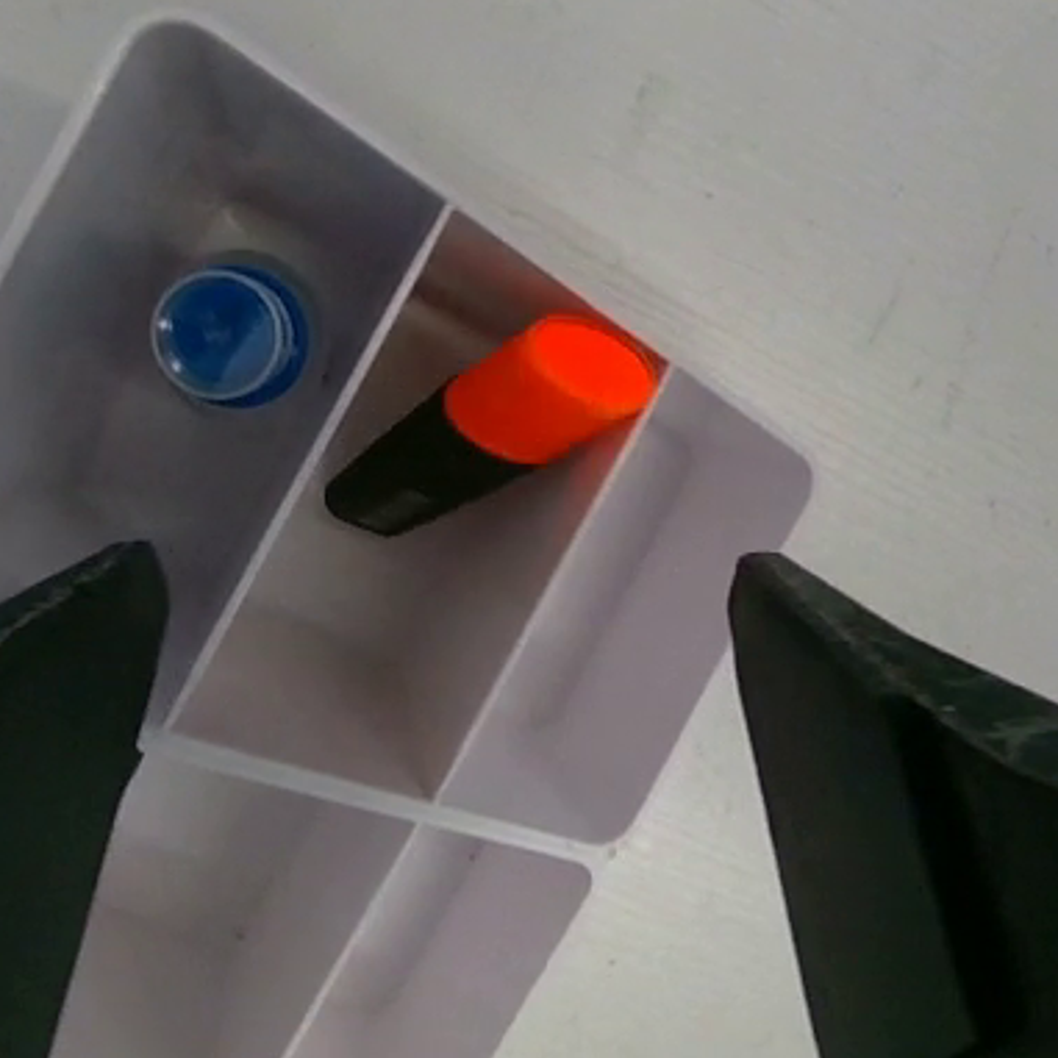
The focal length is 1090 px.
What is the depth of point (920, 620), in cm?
31.2
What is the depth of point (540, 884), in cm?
25.1
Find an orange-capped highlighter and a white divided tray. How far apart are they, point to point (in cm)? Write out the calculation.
Orange-capped highlighter: pixel (567, 379), depth ≈ 19.2 cm
White divided tray: pixel (412, 731), depth ≈ 22.9 cm
Offset in the image plane ≈ 7.7 cm
Depth offset = 22.9 - 19.2 = 3.7 cm
Straight-line distance = √(offset in the image plane² + depth offset²) = √(7.7² + 3.7²) = 8.5 cm
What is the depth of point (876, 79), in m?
0.291
